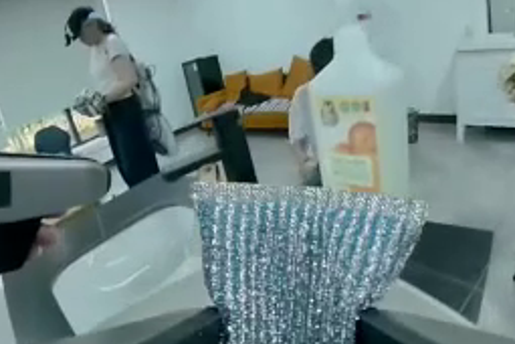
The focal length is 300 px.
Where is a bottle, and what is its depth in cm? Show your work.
Location: (356, 96)
Edges: (313, 112), (405, 102)
Apparent size = sqrt((405 - 313)**2 + (112 - 102)**2) = 93 px
Actual size ~ 9.9 cm
Distance from the camera = focal length * actual size / apparent size = 300 * 9.9 / 93 = 31.9 cm
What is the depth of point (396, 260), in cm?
10.7
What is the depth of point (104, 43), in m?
1.533
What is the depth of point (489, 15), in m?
2.165
